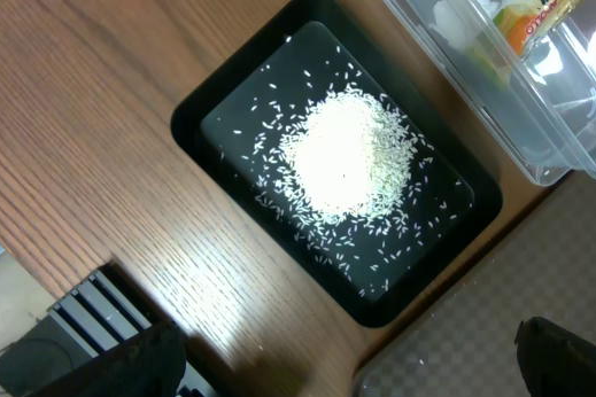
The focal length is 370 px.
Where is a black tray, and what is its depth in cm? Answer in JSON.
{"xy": [311, 40], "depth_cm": 36.3}
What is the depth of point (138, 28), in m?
0.346
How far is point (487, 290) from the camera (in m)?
0.396
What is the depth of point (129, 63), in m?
0.347
